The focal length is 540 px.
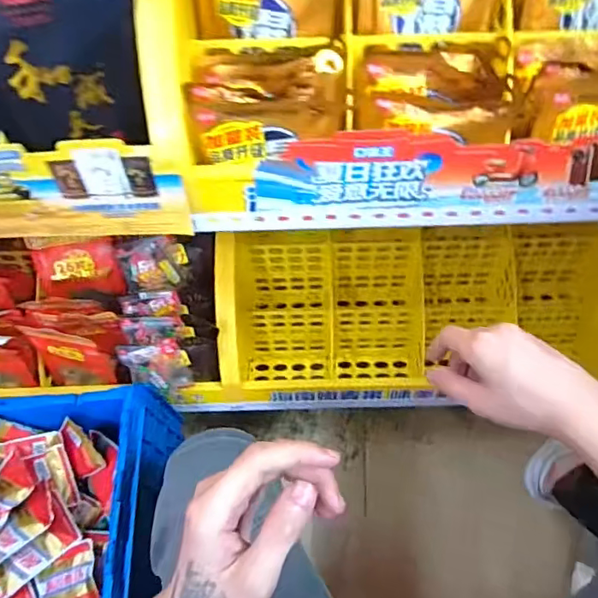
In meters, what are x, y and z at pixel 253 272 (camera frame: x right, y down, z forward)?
(-0.081, -0.045, 0.976)

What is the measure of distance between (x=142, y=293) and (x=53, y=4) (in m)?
0.465

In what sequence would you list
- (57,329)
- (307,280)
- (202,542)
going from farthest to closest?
(307,280) → (57,329) → (202,542)

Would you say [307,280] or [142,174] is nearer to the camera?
[142,174]

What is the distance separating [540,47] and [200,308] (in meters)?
0.580

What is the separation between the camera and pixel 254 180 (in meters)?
0.527

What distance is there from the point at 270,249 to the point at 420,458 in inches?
21.25

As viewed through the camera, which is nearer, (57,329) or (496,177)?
(496,177)

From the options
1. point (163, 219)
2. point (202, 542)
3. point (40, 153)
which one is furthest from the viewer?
point (163, 219)

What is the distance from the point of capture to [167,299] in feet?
2.768

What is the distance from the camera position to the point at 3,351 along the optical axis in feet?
2.790

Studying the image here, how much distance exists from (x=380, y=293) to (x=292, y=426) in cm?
35.1

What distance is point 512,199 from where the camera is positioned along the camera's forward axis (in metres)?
0.555

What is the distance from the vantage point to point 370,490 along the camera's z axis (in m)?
1.099

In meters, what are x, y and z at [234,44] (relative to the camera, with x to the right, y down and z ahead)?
(-0.063, -0.250, 0.554)

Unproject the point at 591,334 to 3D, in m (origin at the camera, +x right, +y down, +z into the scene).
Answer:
(0.519, 0.064, 0.940)

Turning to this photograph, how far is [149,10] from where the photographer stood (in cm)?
47.1

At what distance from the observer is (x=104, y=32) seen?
1.623 ft

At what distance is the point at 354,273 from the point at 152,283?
0.361 m

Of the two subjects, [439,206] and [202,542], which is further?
[439,206]

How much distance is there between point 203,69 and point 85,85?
111 millimetres

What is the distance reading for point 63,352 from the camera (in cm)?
84.2

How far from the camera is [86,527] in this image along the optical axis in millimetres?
802
